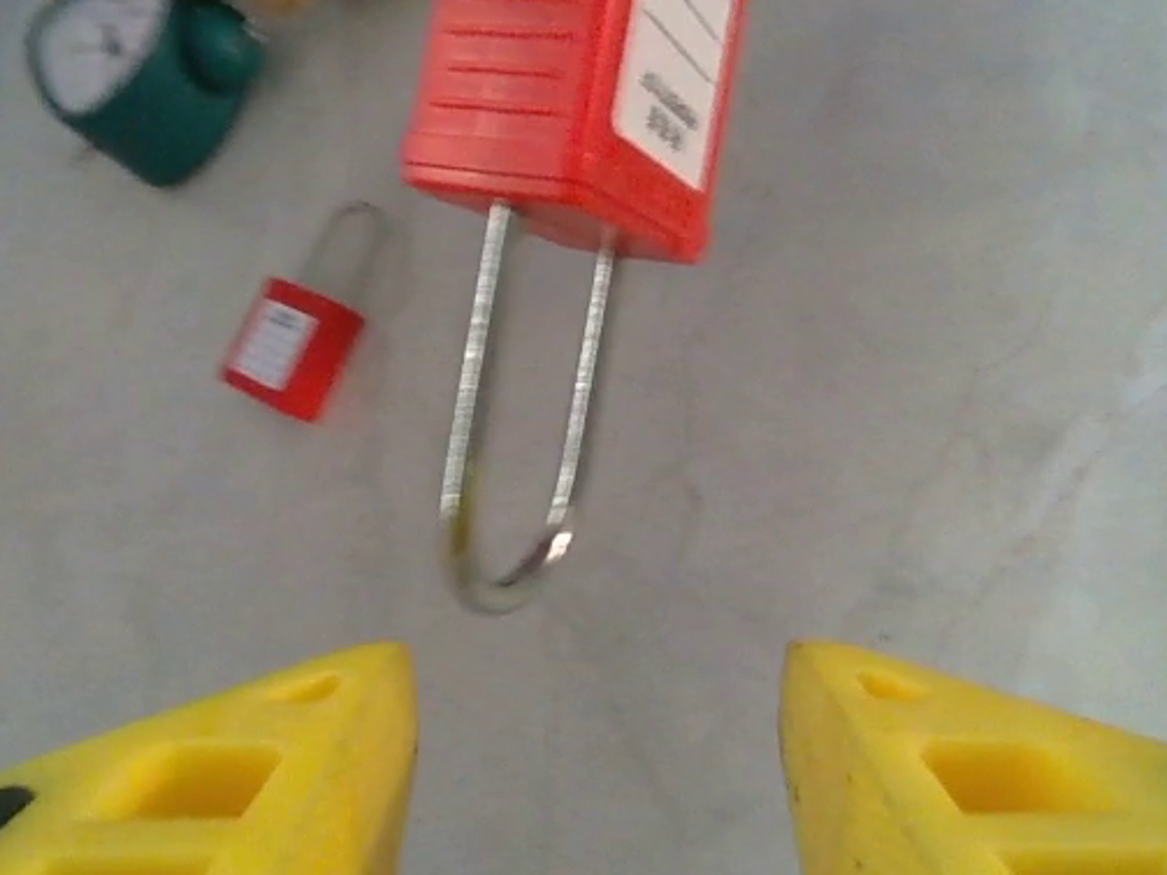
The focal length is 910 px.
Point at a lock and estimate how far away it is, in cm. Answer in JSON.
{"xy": [302, 328], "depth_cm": 33.7}
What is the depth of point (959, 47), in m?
0.291
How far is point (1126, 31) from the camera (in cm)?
27.1
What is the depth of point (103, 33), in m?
0.401
